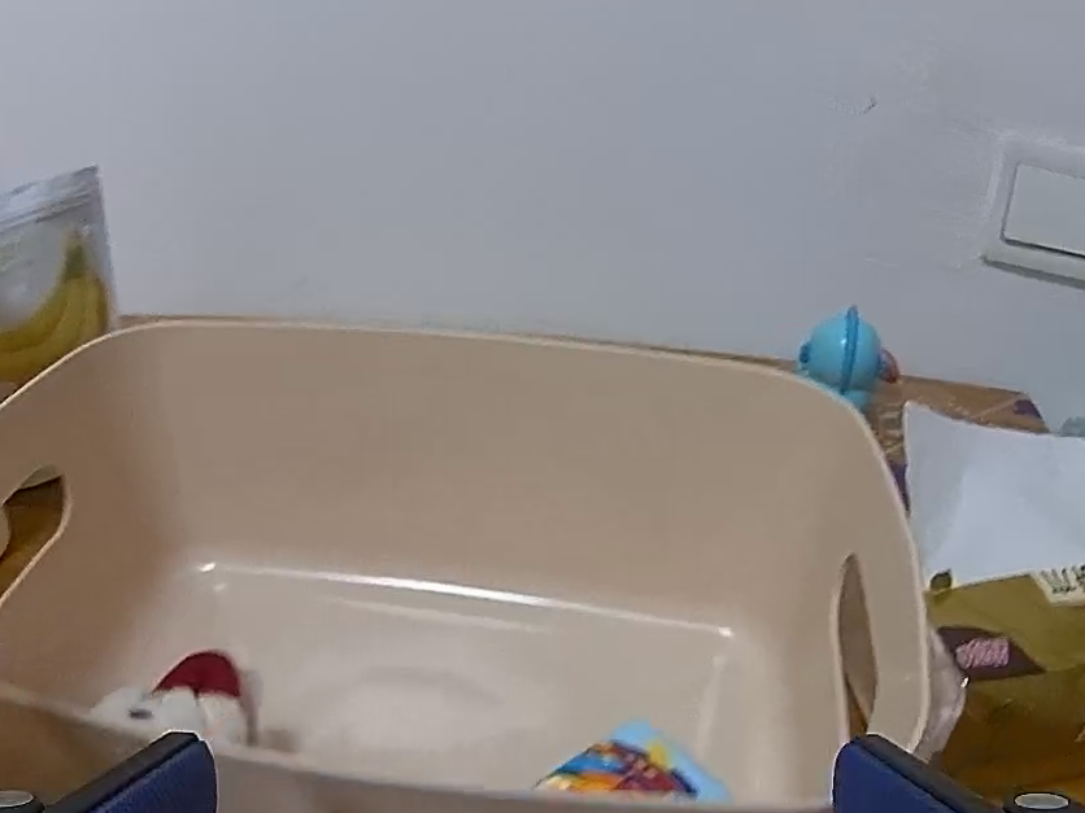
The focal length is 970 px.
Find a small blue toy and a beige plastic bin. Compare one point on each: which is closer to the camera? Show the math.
Small blue toy: at (845, 353), depth ~ 51.7 cm
Beige plastic bin: at (463, 551), depth ~ 40.1 cm
Depths: 40.1 < 51.7
Answer: beige plastic bin
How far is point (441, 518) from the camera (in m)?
0.394
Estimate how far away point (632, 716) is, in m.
0.358
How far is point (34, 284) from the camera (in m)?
0.444
